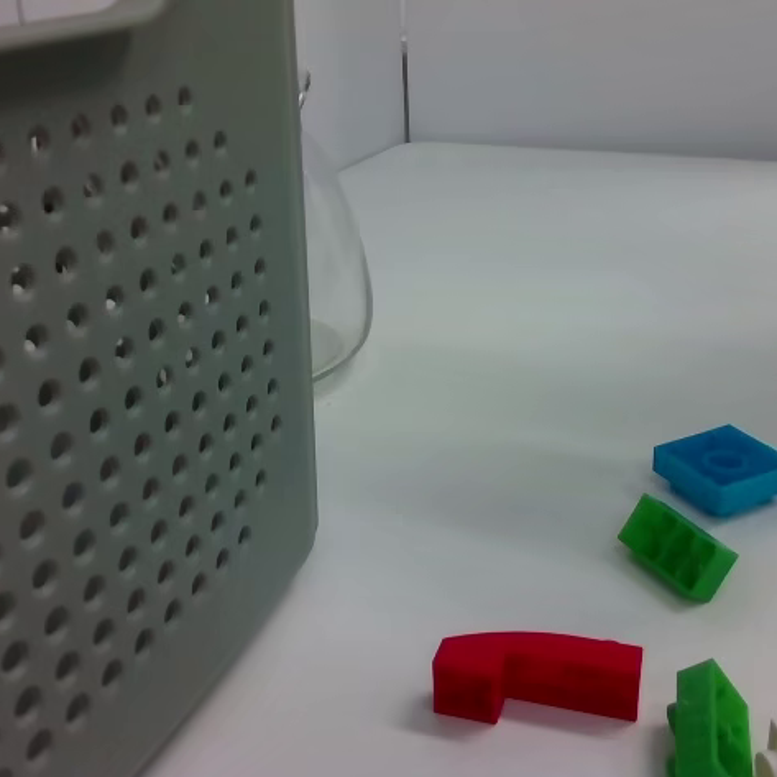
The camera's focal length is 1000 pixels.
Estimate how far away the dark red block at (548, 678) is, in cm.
23.4
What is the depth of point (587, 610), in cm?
27.5
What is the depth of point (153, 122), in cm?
18.7
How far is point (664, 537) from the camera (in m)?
0.29
